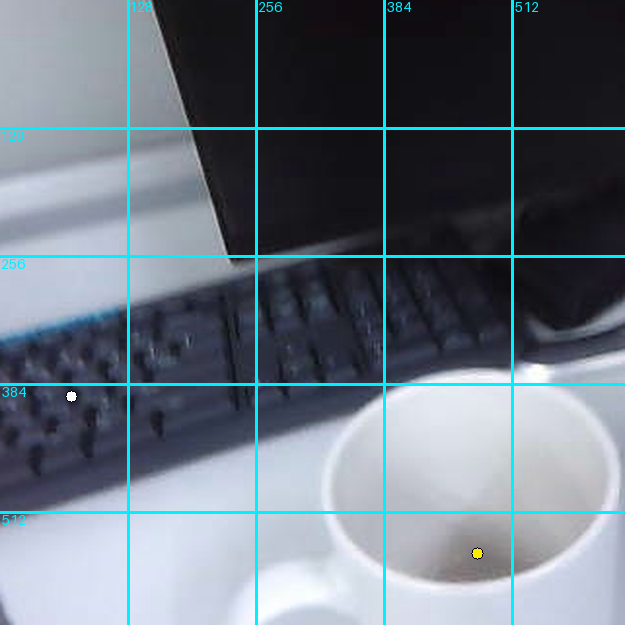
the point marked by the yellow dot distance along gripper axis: 6 in
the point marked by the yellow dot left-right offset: right: 1 in
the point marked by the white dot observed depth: 18 in
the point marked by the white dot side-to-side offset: left: 7 in
